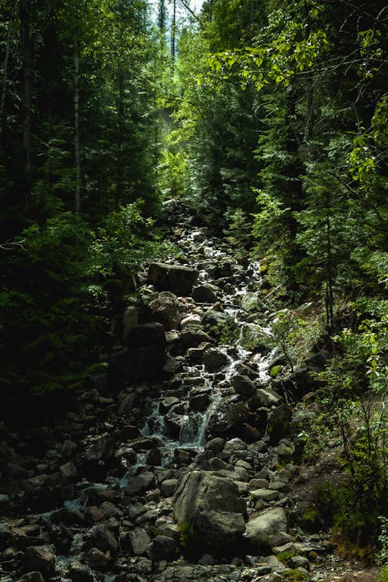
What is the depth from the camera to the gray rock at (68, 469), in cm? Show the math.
Edges: (59, 469), (76, 469)
True span across the view ≈ 28.7 cm
Span in pixels = 76 − 59 = 17 px
Focal length ≈ 420 px
Distance from the camera = focal length × true span ÷ span in pixels = 420 × 28.7 ÷ 17 = 709.1 cm
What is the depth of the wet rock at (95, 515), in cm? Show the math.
Edges: (84, 514), (103, 514)
True span across the view ≈ 27.8 cm
Span in pixels = 103 − 84 = 19 px
Distance from the camera = focal length × true span ÷ span in pixels = 420 × 27.8 ÷ 19 = 614.5 cm
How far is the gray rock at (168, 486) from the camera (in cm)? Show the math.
Edges: (169, 479), (169, 497)
True span across the view ≈ 28.1 cm
Span in pixels = 497 − 479 = 18 px
Distance from the camera = focal length × true span ÷ span in pixels = 420 × 28.1 ÷ 18 = 655.7 cm
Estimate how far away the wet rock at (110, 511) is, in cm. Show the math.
Edges: (100, 509), (120, 509)
True span across the view ≈ 28.2 cm
Span in pixels = 120 − 100 = 20 px
Distance from the camera = focal length × true span ÷ span in pixels = 420 × 28.2 ÷ 20 = 592.2 cm
